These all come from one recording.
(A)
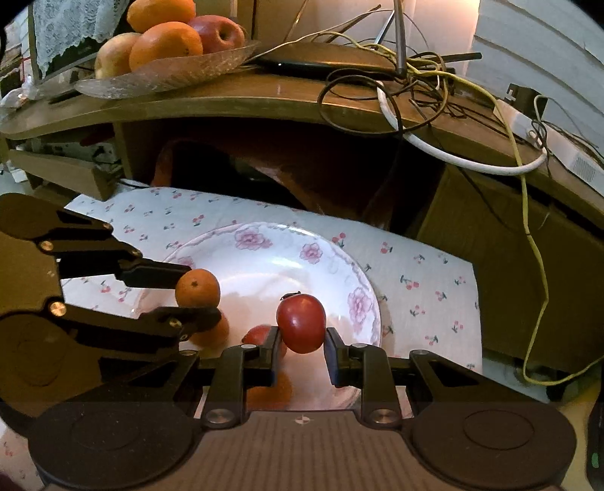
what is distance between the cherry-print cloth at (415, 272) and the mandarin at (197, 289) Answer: about 19cm
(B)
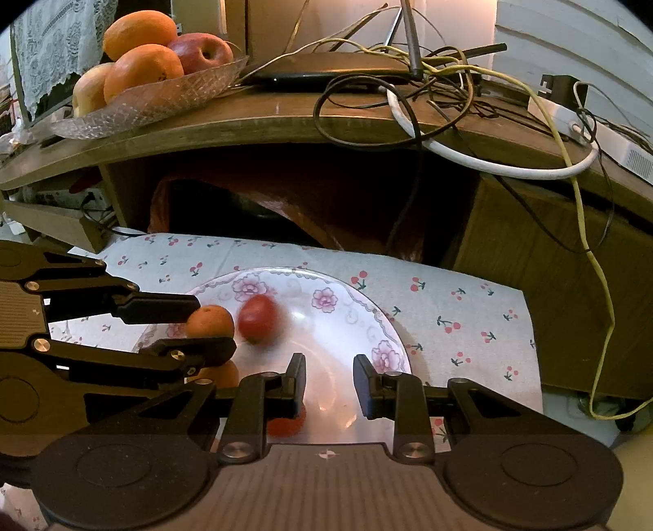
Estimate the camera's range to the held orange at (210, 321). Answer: about 16cm
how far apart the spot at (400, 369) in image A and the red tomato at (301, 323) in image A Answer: about 6cm
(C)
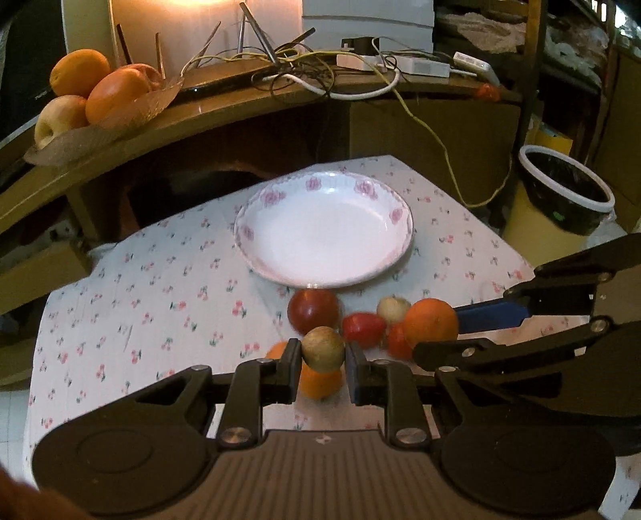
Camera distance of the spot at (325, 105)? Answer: about 42cm
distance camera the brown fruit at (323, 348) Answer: about 14cm
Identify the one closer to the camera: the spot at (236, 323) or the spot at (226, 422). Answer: the spot at (226, 422)
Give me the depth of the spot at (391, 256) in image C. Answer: about 26cm
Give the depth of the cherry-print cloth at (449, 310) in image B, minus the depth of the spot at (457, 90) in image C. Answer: -20cm
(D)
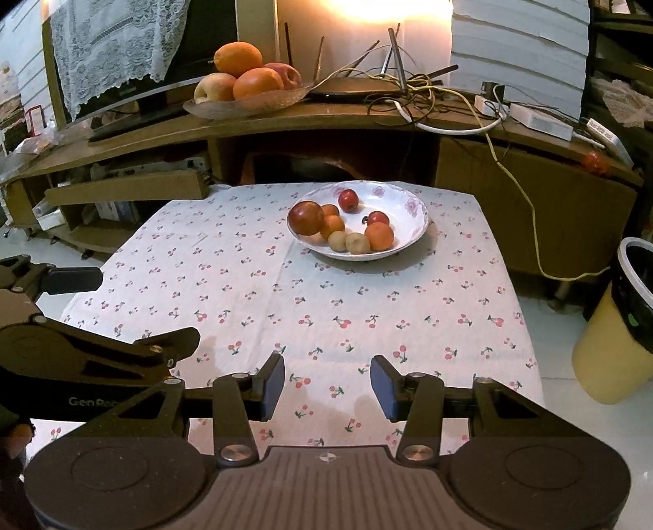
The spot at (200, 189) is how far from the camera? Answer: about 53cm
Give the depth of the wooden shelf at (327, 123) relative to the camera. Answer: about 46cm
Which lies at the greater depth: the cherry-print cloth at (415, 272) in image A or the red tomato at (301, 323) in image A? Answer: the cherry-print cloth
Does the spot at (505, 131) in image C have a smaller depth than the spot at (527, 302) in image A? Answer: no
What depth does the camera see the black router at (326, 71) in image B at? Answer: about 25cm
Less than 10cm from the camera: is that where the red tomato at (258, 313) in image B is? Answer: no
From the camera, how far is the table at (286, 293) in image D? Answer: about 34cm
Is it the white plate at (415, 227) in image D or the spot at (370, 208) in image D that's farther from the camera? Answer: the spot at (370, 208) in image D
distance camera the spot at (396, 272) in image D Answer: about 35cm
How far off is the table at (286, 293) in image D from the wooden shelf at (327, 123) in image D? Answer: about 29cm
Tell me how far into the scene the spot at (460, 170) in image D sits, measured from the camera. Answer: about 47cm
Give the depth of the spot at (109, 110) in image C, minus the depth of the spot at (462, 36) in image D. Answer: -33cm
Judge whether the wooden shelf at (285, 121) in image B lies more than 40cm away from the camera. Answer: no
